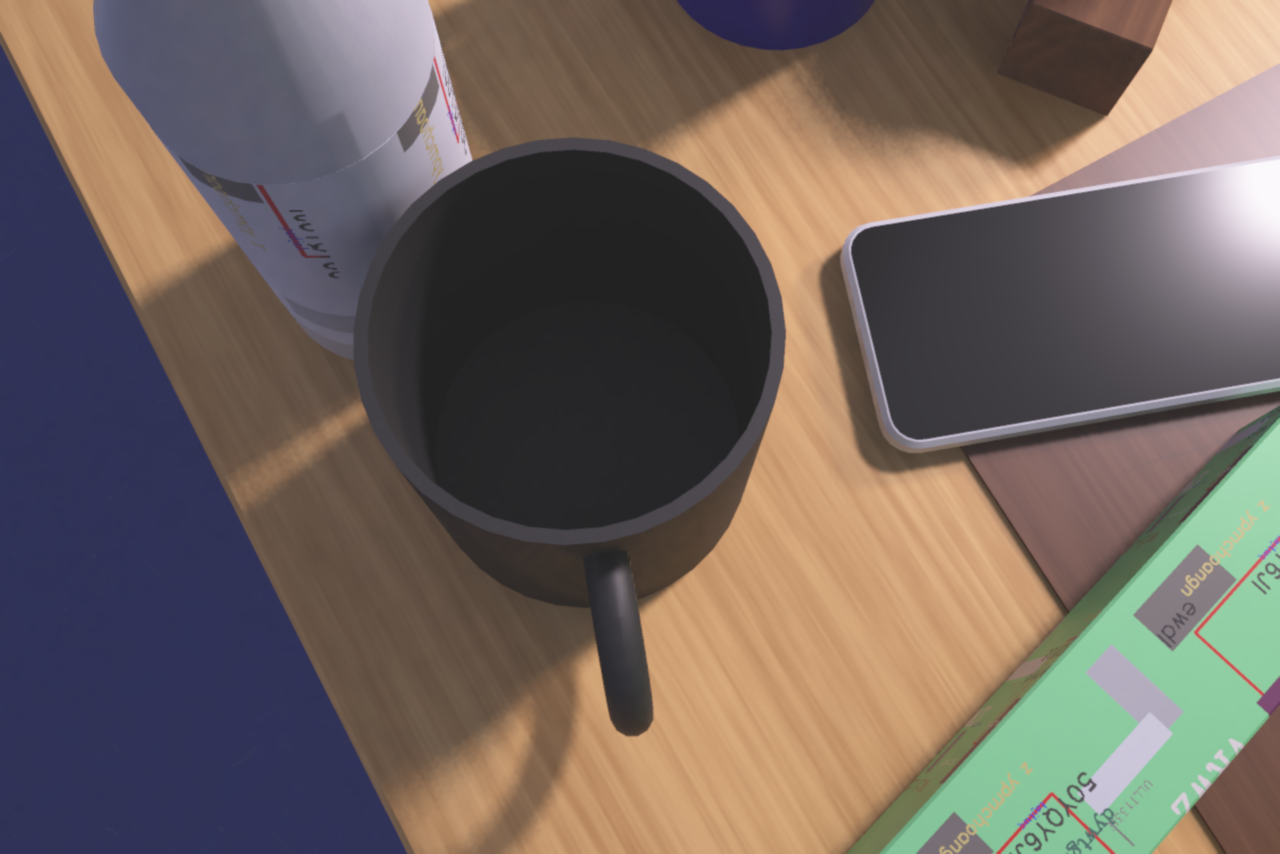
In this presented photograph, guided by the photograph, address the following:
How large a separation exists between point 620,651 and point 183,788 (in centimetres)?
104.1

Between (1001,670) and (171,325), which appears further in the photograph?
(171,325)

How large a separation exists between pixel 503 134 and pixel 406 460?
0.156 meters

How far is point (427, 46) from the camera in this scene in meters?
0.249

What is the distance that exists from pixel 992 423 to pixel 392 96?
7.30 inches

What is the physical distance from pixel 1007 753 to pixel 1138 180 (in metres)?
0.175

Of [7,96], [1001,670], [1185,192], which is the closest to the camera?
[1001,670]

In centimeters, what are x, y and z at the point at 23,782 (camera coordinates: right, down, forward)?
(-57.9, 33.4, 115.9)

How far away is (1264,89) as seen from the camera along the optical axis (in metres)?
0.375

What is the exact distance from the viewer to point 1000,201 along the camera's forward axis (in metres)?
0.358

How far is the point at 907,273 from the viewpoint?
350mm

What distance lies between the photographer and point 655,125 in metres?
0.374

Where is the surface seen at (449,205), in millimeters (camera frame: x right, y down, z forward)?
(-42, -49, 273)

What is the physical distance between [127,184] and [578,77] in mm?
139

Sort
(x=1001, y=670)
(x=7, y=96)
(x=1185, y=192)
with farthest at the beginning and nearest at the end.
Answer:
(x=7, y=96)
(x=1185, y=192)
(x=1001, y=670)

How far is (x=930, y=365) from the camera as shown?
0.342 meters

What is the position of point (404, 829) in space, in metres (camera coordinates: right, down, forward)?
(-0.061, 0.104, 0.318)

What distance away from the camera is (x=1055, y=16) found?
0.345 m

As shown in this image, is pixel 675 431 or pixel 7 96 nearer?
pixel 675 431

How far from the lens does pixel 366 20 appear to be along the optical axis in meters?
0.227

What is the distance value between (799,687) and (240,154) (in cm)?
19.3

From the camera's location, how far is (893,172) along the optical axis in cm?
37.0
